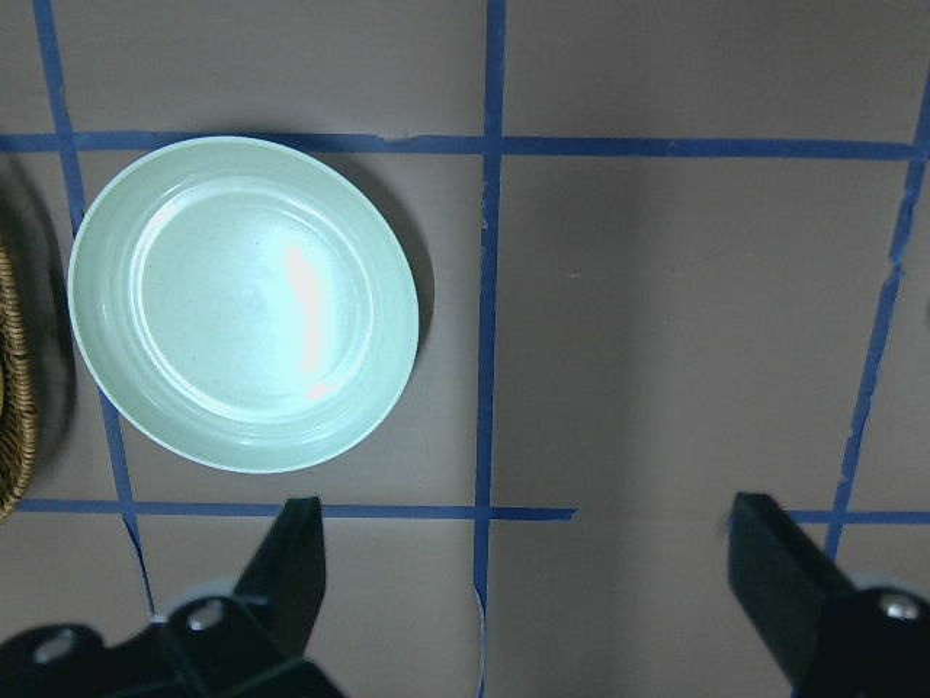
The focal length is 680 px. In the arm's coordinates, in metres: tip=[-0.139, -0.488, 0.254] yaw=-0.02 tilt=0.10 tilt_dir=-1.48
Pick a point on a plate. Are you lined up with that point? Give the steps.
Plate: at (243, 297)
Spot straight below the gripper: (500, 280)
Error right in the picture ≈ -0.152 m
Error up in the picture ≈ -0.006 m
Picture right, in the arm's axes = (cos(yaw), sin(yaw)) = (cos(-0.02), sin(-0.02)) = (1.000, -0.020)
Picture up, in the arm's axes = (-sin(yaw), cos(yaw)) = (0.020, 1.000)
Move = error right · picture right + error up · picture up = -0.152 · (1.000, -0.020) + (-0.006) · (0.020, 1.000) = (-0.152, -0.003) m
Target = tip + move = (-0.139, -0.488) + (-0.152, -0.003) = (-0.291, -0.491) m
Length of the move = √((-0.152)² + (-0.003)²) = 0.152 m
Lined up (within 0.02 m)? 0.152 ≥ 0.02, so no
